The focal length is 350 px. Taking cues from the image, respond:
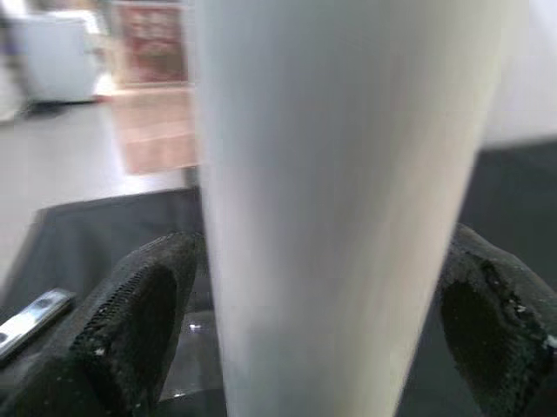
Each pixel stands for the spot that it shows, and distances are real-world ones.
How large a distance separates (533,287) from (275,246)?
1.91 inches

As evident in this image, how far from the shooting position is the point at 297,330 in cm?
6.7

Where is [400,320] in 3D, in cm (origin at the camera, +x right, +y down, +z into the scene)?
(2.3, 2.2, 6.7)

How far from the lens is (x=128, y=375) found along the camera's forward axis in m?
0.063

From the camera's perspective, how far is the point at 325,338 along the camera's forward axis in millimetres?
67

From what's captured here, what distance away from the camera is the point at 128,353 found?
0.063 meters

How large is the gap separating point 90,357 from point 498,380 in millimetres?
73

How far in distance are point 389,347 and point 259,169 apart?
45 mm

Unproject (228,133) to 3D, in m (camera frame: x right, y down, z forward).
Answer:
(-0.008, -0.011, 0.057)

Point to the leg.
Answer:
[339,218]

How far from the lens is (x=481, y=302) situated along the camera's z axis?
70mm

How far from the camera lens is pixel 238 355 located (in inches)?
3.10

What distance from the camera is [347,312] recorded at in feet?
0.210

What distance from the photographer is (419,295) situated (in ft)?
0.219
